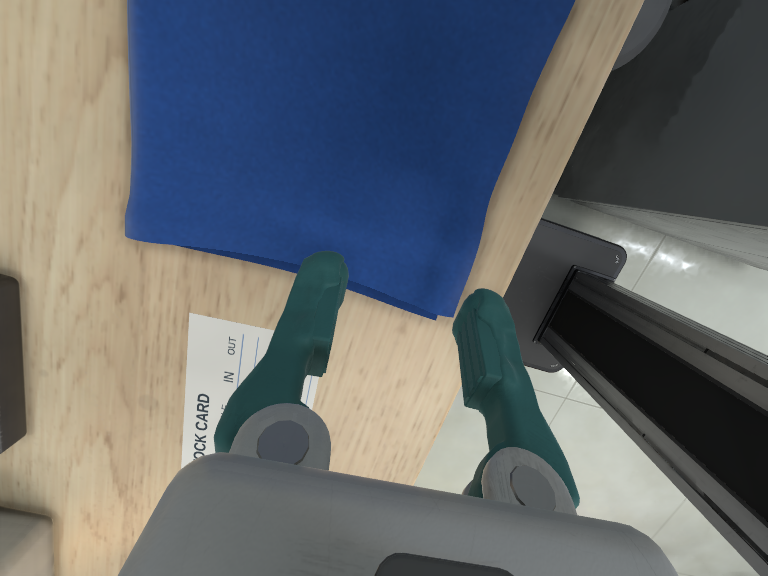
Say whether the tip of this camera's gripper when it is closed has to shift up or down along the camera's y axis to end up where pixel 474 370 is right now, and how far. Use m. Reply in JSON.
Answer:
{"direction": "down", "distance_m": 0.022}

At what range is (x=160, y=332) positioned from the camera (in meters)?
0.182

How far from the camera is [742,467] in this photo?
0.425 m

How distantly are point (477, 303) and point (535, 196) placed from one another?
0.080m

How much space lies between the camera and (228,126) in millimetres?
140

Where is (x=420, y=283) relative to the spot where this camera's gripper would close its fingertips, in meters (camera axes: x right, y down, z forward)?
(0.011, -0.005, 0.040)

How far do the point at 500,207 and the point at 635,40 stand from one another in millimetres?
700

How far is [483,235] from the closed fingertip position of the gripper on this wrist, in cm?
6.9

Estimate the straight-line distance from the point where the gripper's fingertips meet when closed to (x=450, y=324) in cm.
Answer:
7.0

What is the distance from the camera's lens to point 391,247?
0.159 metres

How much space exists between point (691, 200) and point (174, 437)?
81.1 cm

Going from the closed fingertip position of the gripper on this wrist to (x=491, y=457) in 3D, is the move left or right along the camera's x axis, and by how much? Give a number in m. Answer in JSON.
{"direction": "right", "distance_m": 0.017}

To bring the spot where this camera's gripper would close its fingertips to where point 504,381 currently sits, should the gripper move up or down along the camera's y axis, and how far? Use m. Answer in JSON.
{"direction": "down", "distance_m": 0.022}

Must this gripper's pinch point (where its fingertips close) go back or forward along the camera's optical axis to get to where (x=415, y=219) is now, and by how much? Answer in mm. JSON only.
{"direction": "forward", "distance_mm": 31}

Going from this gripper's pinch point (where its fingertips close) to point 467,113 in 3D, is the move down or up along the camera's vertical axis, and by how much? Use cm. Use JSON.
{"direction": "up", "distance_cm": 7.7}

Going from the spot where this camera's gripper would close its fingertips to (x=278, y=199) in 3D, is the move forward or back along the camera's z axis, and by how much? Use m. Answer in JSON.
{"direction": "forward", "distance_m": 0.027}

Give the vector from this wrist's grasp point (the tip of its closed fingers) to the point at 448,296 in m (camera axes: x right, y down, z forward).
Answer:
(0.025, 0.001, 0.039)

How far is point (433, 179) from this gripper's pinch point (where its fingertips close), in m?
0.060

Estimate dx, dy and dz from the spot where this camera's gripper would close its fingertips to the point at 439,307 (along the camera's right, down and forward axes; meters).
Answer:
(0.021, 0.007, 0.041)

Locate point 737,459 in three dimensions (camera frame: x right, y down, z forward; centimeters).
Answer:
(46.9, 22.7, 43.2)
